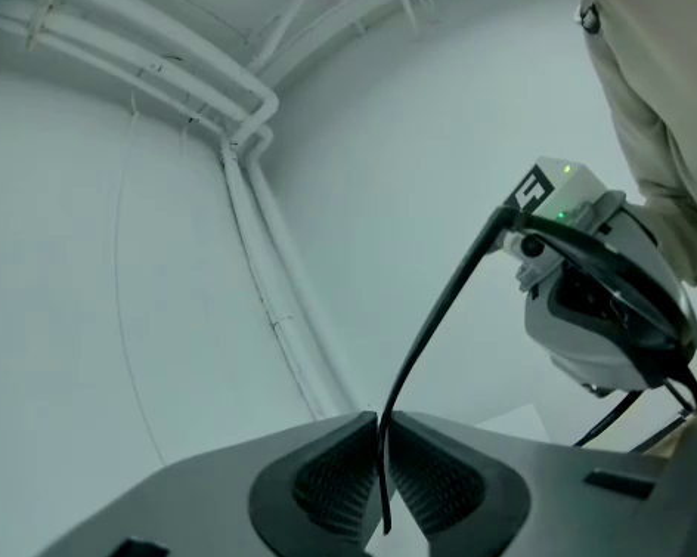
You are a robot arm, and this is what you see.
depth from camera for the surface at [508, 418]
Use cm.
It's 63.1 centimeters away.
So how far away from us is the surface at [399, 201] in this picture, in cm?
108.9 centimeters, roughly.
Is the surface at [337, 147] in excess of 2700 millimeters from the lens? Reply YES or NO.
NO
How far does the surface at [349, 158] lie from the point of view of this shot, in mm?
That's 1266 millimeters.
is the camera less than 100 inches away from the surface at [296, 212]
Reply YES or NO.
YES
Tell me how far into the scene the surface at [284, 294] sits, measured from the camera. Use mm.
Somewhere near 1051 millimeters.
